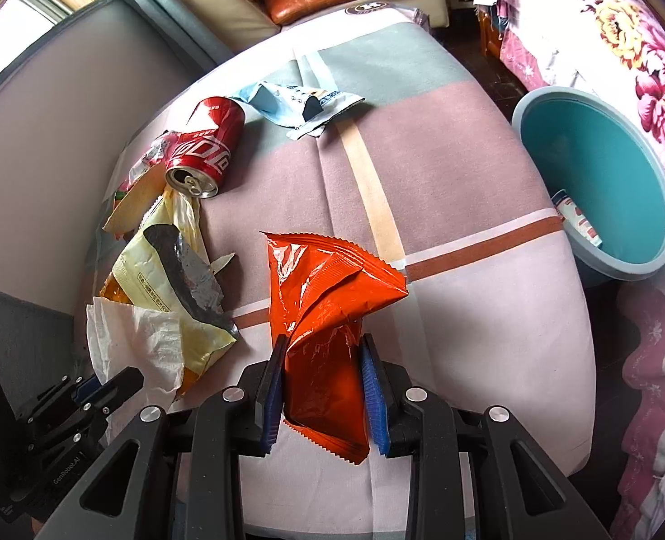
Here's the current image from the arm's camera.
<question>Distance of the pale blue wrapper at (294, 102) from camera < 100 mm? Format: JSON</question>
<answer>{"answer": false}</answer>
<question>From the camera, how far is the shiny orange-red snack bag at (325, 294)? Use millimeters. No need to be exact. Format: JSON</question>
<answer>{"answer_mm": 103}</answer>
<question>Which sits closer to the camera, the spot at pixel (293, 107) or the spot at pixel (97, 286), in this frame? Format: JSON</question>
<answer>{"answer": "spot at pixel (293, 107)"}</answer>
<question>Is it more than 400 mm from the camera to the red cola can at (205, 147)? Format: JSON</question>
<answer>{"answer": false}</answer>
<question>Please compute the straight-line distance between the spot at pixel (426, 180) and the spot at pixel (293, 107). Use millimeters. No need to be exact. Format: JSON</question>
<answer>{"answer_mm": 121}</answer>
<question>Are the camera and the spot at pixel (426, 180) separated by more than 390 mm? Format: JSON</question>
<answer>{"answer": false}</answer>
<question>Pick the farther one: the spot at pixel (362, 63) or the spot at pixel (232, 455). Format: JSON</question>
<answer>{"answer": "spot at pixel (362, 63)"}</answer>
